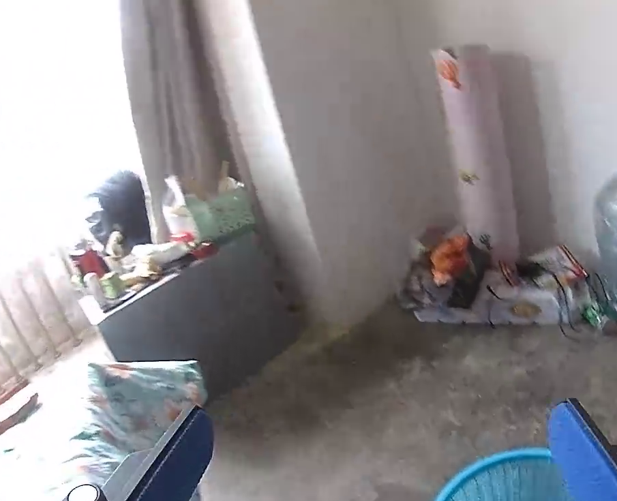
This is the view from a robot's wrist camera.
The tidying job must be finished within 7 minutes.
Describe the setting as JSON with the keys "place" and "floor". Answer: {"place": "indoor room with a bright window and plain walls", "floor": "bare, grey-brown and concrete-like"}
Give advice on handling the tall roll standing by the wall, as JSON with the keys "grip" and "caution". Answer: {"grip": "hold it gently around the middle", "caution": "keep it upright so it does not tip or unroll"}
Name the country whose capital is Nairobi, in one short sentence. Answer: Nairobi is the capital of Kenya.
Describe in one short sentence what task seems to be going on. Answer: The gripper is open near a blue basket in a cluttered room, perhaps for tidying up, but the exact task isn't clear.
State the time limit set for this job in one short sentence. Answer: The job must be finished within 7 minutes.
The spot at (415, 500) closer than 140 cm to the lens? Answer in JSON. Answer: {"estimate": true}
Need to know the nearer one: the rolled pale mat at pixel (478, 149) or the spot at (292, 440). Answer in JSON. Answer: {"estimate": "spot at (292, 440)"}
